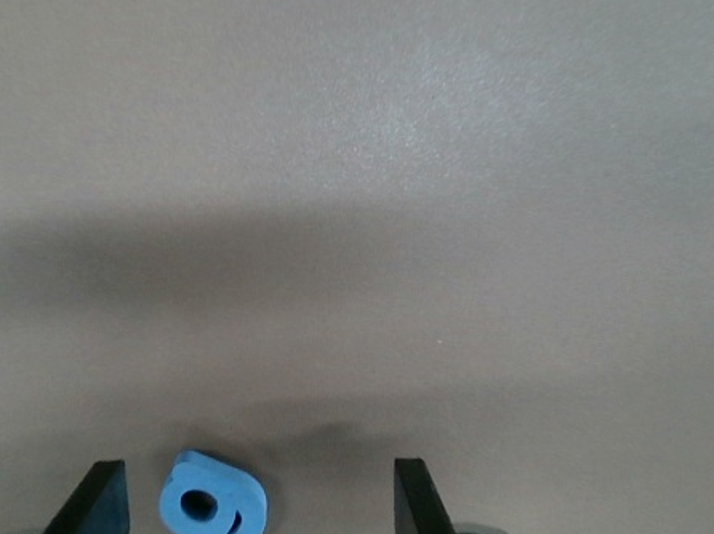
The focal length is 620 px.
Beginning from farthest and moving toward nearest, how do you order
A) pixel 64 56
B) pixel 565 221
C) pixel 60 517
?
1. pixel 565 221
2. pixel 64 56
3. pixel 60 517

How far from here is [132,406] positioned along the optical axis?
0.603 feet

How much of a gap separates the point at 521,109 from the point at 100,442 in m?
0.161

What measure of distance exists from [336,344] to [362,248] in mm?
30

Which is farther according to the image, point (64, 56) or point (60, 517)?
point (64, 56)

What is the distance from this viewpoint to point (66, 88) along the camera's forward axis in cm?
17.0

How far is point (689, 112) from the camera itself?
0.189 metres

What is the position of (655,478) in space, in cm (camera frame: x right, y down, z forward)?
(9.3, 6.7, 20.3)

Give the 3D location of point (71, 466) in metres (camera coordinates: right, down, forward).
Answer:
(-0.088, 0.062, 0.184)

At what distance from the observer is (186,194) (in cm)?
17.7

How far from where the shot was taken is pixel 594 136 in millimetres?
187

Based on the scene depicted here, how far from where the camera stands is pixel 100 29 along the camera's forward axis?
16.8 centimetres

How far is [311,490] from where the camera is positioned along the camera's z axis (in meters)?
0.193

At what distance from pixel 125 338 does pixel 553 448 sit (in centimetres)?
13.6

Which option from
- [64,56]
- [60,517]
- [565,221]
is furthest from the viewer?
[565,221]

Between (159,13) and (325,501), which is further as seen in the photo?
(325,501)

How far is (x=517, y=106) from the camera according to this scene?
183 millimetres

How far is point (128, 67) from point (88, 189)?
0.037 m

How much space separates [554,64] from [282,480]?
0.148 metres

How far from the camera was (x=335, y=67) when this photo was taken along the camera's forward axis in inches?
6.96

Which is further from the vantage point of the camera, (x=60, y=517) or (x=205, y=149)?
(x=205, y=149)

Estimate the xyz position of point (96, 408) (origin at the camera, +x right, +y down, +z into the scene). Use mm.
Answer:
(-79, 43, 183)

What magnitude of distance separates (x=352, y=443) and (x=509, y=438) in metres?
0.049
